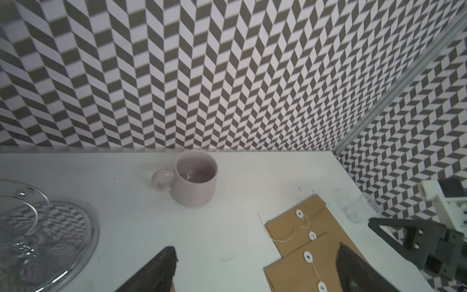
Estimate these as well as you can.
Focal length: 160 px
- Scanning the picture right to left like Arabic text, which would you reach first, the pale mug at <175, 179> or the white disc at <309, 258>? Answer in JSON.
- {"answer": "the white disc"}
- If the pale mug at <175, 179> slid into the white disc at <309, 258>, which way would the white disc at <309, 258> get knocked from the camera's view, left or right? Answer in JSON.
- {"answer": "right"}
